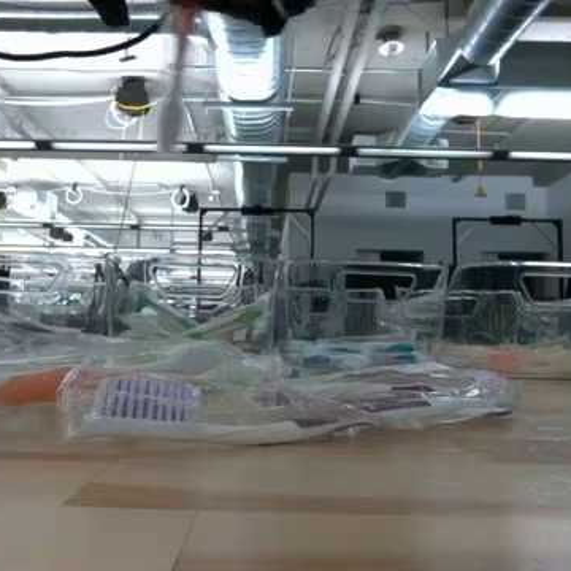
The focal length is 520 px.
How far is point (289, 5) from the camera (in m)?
0.36
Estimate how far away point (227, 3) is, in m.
0.32
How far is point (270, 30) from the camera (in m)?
0.38
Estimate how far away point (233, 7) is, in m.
0.32
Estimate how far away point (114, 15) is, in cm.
39.2
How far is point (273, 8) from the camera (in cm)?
39.4
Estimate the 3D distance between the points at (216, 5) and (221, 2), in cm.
0.7
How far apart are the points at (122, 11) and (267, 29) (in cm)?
11.3
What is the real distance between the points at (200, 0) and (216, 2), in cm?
1.0
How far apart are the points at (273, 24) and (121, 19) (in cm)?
12.3
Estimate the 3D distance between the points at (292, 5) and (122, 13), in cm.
13.0
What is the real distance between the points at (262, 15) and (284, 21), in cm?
3.8
